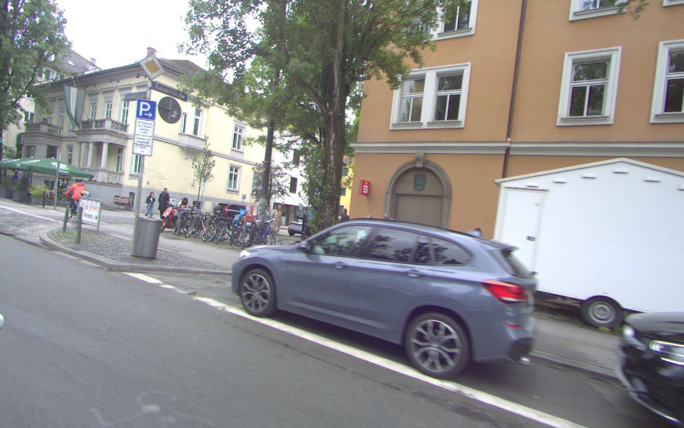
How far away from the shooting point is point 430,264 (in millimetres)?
4093

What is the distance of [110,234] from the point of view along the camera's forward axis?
12085mm

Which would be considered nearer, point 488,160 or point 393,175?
point 488,160

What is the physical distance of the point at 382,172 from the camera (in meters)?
17.0

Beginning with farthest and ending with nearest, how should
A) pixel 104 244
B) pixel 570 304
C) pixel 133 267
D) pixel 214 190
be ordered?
1. pixel 214 190
2. pixel 104 244
3. pixel 570 304
4. pixel 133 267

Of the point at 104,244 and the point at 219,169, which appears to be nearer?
the point at 104,244

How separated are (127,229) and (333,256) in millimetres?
12447

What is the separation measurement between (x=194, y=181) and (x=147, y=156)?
79.7 ft

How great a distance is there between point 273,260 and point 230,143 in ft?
102

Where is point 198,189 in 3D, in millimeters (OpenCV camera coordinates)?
(-12367, -2008, 31570)

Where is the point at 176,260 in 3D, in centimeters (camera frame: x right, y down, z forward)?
(-390, 106, 859)

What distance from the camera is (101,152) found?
31962 millimetres

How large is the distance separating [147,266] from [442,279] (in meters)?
6.20

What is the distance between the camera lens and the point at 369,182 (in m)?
17.1

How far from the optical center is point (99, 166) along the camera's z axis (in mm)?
31940

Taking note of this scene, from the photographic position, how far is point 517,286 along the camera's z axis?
144 inches

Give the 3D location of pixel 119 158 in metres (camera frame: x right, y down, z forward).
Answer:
(-18.62, -4.44, 30.69)

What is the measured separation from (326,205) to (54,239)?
708cm

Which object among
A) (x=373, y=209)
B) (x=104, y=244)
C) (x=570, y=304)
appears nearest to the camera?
(x=570, y=304)

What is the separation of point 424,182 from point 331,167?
6372 mm

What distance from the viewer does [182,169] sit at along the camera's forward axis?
1186 inches

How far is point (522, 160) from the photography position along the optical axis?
14.0 meters

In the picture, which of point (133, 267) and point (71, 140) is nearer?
point (133, 267)
